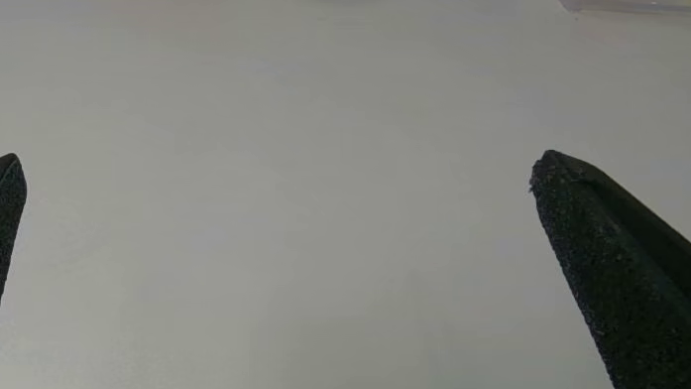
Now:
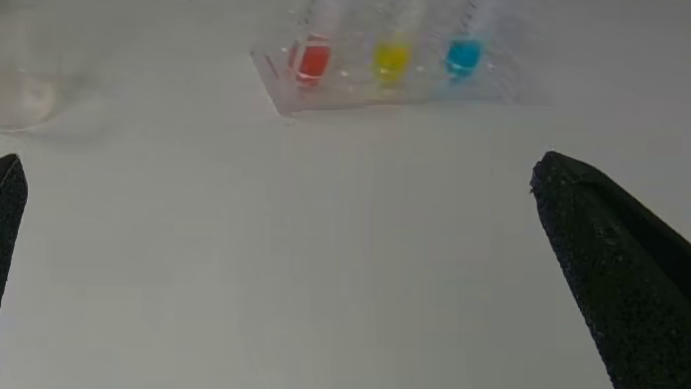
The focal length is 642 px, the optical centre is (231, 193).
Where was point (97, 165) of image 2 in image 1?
[360, 18]
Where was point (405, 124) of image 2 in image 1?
out of view
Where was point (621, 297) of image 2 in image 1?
on the gripper
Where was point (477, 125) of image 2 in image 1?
out of view
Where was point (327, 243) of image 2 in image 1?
[629, 115]
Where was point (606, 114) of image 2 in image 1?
out of view
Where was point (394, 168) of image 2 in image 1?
out of view
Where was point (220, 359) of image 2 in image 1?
[489, 193]
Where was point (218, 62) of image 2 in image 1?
out of view
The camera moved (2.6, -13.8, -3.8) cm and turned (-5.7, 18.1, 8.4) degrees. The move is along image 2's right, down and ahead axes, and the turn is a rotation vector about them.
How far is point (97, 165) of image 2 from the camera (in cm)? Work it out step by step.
Match in image 1: (360, 18)
Lens distortion: small
Without the rotation = (360, 18) rotated by (5.7, -18.1, -8.4) degrees = (124, -54)
Parallax in y = -54 - 165 = -219 px
Pixels from centre = -54 - 193 = -247 px
Depth = (focal length * move down - pixels from centre * move ahead) / parallax = (642 * (-13.8) - (-247) * (-3.8)) / (-219) = (-8859.6 - 938.6) / (-219) = -9798.2 / (-219) = 44.7 cm
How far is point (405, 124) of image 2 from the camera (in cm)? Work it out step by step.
Match in image 1: out of view, so can't triangulate
Depth: about 52.5 cm
